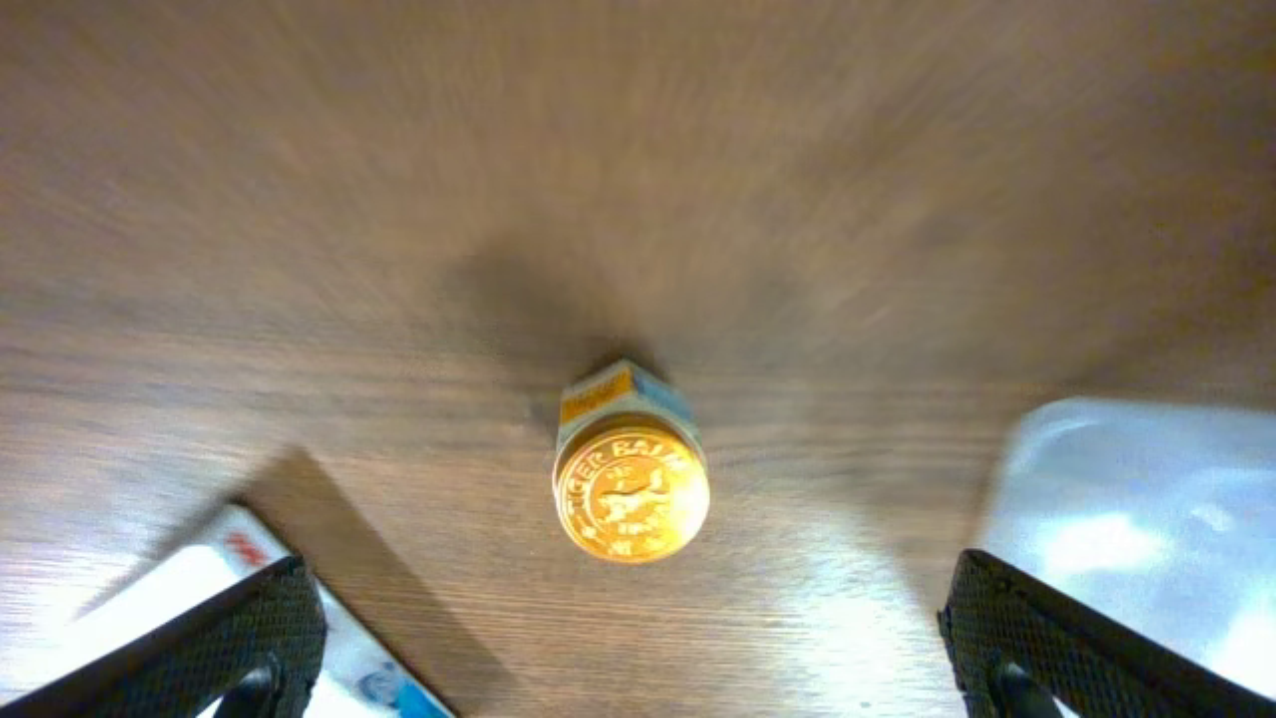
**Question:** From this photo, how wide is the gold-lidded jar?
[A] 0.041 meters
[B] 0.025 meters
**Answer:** A

